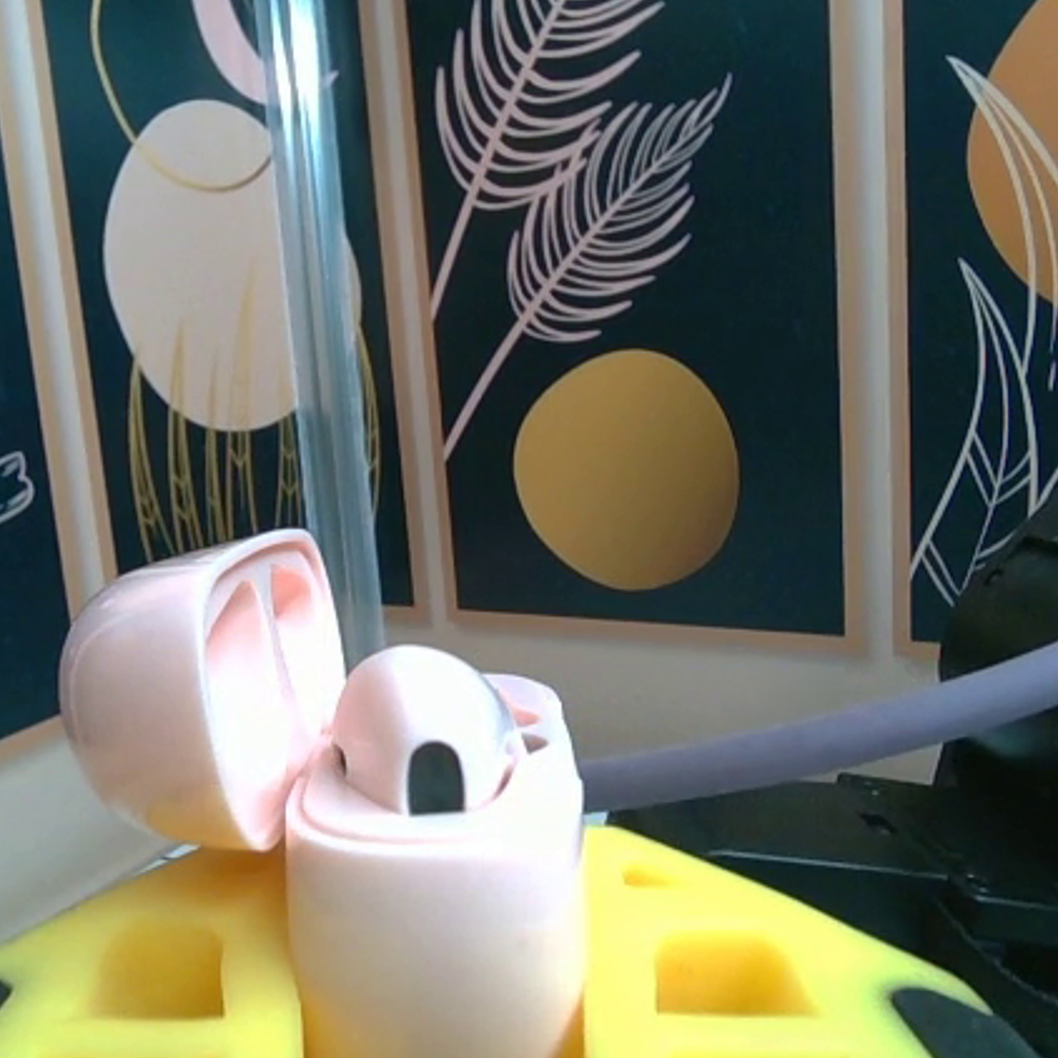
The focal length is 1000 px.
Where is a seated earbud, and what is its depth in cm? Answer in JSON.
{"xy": [427, 740], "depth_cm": 6.6}
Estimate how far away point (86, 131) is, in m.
0.655
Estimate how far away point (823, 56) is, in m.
0.620
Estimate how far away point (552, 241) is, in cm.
73.8
